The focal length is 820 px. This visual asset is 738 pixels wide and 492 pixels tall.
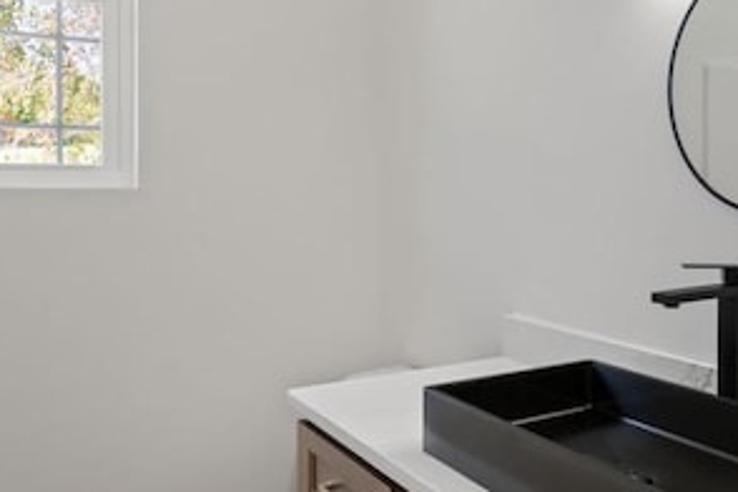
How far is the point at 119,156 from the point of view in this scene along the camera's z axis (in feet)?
8.59

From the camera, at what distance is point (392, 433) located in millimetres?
1562

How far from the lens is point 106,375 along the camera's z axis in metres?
2.57

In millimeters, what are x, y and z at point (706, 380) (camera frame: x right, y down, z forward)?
(644, 260, 1489)

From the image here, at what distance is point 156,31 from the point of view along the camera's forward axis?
2.55 metres

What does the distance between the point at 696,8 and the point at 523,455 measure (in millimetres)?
919

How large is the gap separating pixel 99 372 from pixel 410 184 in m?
1.05

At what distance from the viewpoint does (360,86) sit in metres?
2.83

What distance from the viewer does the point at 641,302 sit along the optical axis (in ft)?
5.56

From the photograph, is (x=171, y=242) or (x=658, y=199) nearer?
(x=658, y=199)

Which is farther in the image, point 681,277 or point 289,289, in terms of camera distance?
point 289,289

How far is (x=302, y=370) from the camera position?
2.82 meters

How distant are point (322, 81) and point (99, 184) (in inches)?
29.4

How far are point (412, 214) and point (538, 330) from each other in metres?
0.79

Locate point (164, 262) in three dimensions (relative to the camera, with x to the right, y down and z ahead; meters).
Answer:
(-0.59, 0.04, 2.61)

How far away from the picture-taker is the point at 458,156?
2369mm

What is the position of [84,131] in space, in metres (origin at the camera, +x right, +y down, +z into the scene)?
(-0.81, -0.35, 2.61)

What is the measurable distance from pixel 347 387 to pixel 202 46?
1.24 metres

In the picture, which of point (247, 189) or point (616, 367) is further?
point (247, 189)

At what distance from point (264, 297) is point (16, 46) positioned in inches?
39.8

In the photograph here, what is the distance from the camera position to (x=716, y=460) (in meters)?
1.29
